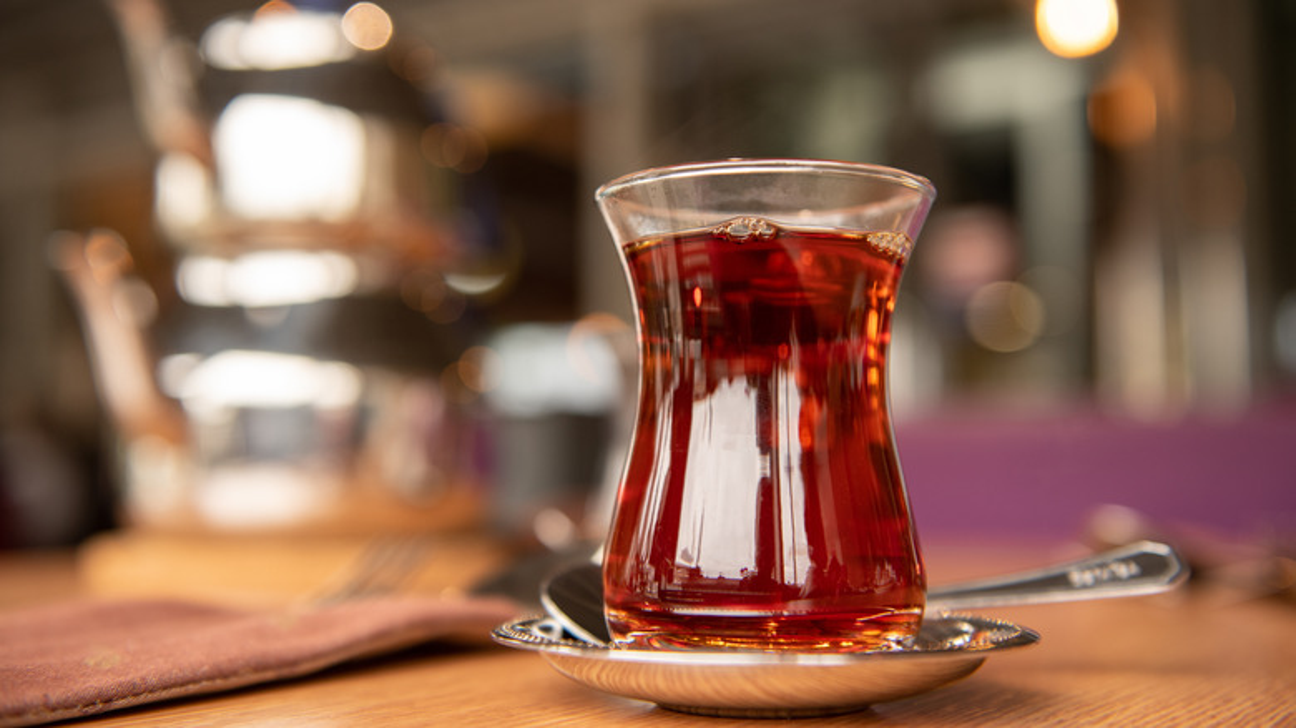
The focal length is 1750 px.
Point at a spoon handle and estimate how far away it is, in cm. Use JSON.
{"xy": [1070, 580], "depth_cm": 34.8}
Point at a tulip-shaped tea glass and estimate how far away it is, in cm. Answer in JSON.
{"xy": [765, 409], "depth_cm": 30.3}
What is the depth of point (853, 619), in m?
0.293
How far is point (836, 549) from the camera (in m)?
0.295
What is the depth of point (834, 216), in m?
0.303
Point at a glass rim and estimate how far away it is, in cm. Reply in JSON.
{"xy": [765, 168], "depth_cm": 29.3}
